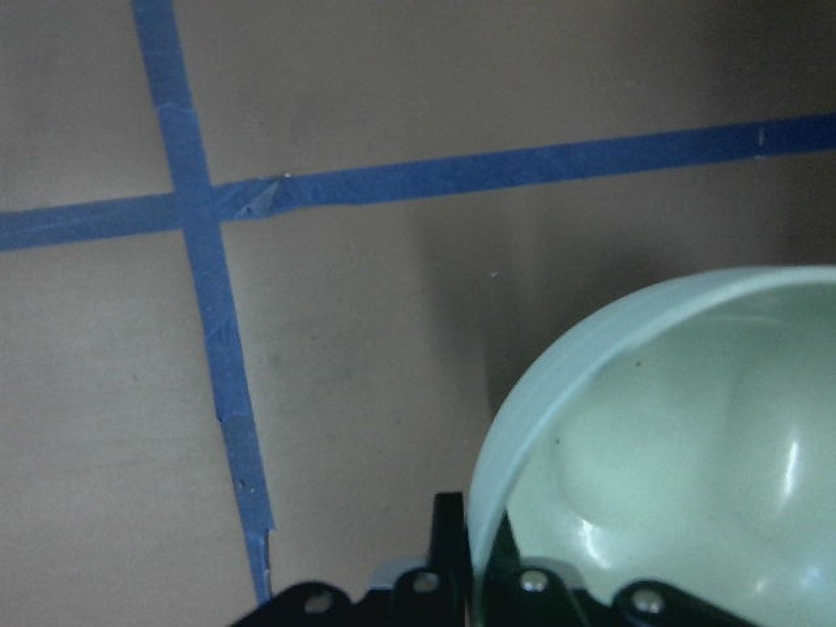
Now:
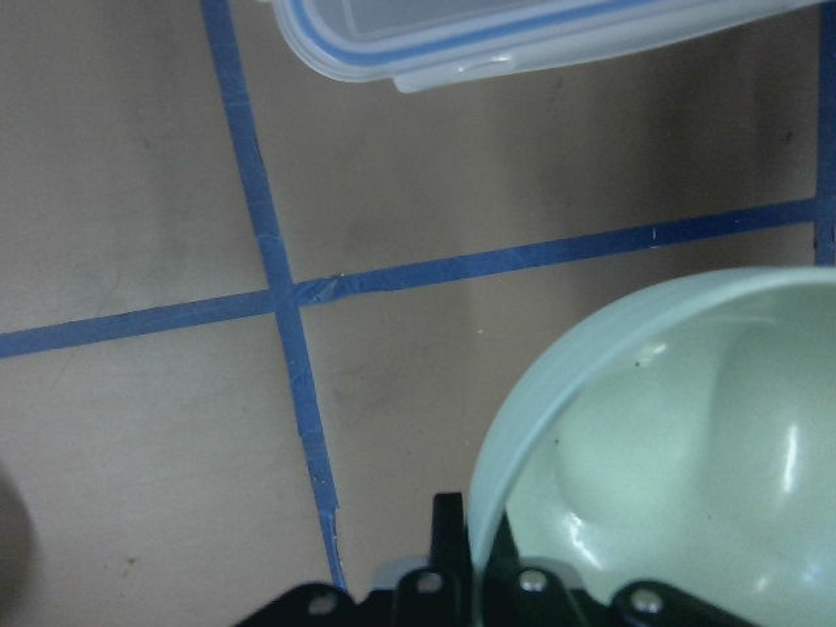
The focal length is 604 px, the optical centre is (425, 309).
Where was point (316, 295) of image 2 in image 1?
[246, 206]
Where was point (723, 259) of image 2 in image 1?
out of view
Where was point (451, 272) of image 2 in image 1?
[452, 180]
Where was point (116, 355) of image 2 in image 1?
out of view
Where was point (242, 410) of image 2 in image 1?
[133, 378]
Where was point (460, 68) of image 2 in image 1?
out of view
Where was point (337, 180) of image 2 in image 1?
[282, 23]
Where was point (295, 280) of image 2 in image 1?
[215, 180]
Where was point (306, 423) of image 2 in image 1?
[229, 402]
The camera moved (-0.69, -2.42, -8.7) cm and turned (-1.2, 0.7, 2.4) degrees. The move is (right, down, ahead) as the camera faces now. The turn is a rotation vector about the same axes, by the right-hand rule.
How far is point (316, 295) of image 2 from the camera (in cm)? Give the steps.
Match in image 1: (246, 206)
Lens distortion: small
With the camera's turn undone = (246, 206) rotated by (1.2, -0.7, -2.4) degrees = (233, 200)
Parallax in y = 200 − 295 = -95 px
Pixels from centre = 200 − 309 = -109 px
Depth = (focal length × move down − pixels from centre × move ahead) / parallax = (604 × (-2.42) − (-109) × (-8.7)) / (-95) = (-1461.68 − 948.3) / (-95) = -2409.98 / (-95) = 25.4 cm
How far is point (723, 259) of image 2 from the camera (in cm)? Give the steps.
Match in image 1: out of view, so can't triangulate
Depth ≈ 26.4 cm
